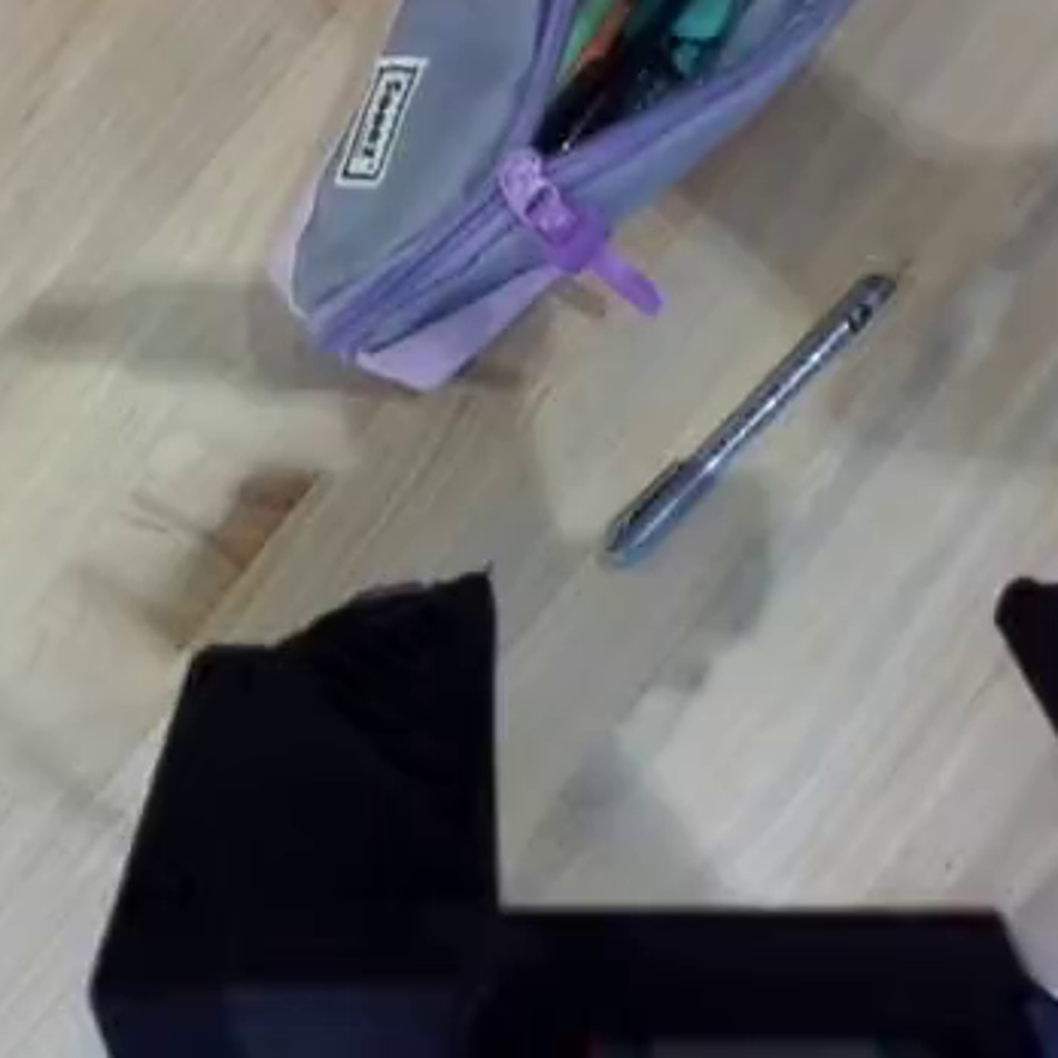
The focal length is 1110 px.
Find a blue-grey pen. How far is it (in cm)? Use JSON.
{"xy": [755, 421], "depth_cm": 39.6}
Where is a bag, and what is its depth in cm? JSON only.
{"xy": [445, 174], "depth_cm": 29.6}
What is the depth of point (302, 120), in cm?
36.8
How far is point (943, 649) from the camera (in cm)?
42.4
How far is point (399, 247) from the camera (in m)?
0.300
